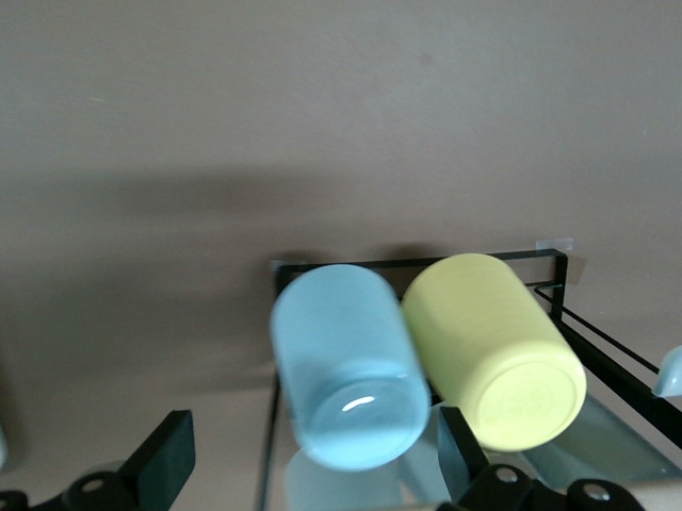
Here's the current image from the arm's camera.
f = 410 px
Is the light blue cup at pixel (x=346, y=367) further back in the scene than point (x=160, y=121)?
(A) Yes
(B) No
(B) No
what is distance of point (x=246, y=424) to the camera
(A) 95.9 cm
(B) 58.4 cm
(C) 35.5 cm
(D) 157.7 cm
(C) 35.5 cm
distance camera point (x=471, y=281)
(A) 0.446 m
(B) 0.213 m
(B) 0.213 m
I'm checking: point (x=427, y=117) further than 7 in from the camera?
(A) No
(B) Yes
(B) Yes
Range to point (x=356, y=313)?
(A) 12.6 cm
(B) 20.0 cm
(B) 20.0 cm
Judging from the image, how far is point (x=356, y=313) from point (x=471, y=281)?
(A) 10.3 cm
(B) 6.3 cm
(B) 6.3 cm
